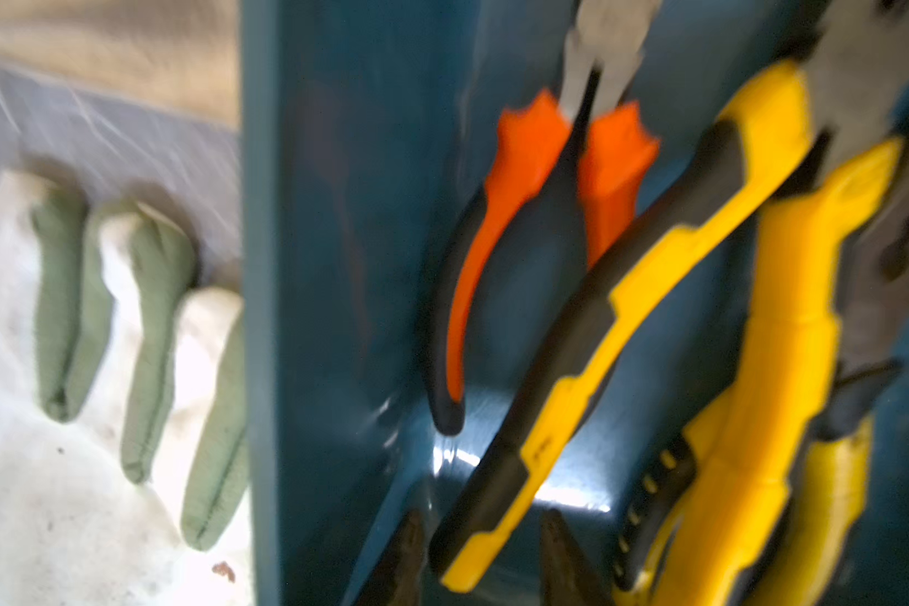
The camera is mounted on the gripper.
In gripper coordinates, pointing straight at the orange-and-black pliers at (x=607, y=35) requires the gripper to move up.
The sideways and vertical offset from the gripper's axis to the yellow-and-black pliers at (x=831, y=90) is 6.7 cm right and 9.3 cm up.
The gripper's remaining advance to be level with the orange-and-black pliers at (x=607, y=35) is 3.9 cm.
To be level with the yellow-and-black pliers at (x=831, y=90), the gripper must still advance 1.8 cm.
